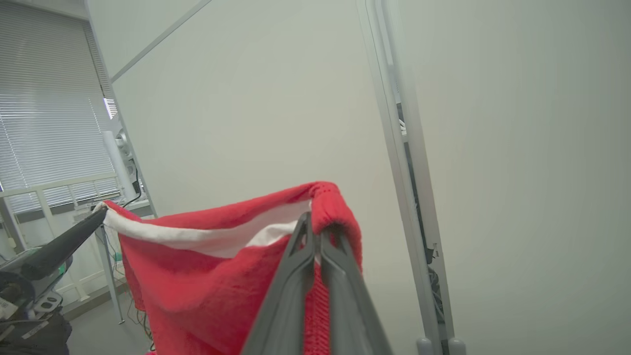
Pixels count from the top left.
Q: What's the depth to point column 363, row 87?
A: 555 mm
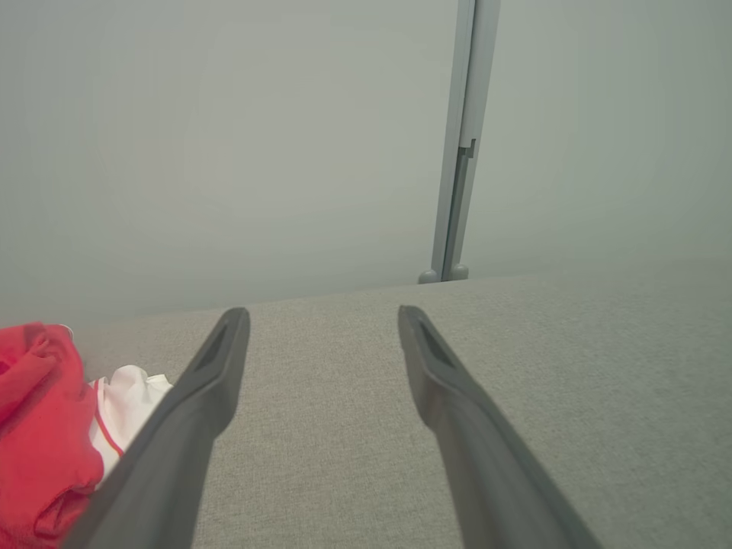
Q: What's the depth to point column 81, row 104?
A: 513 mm
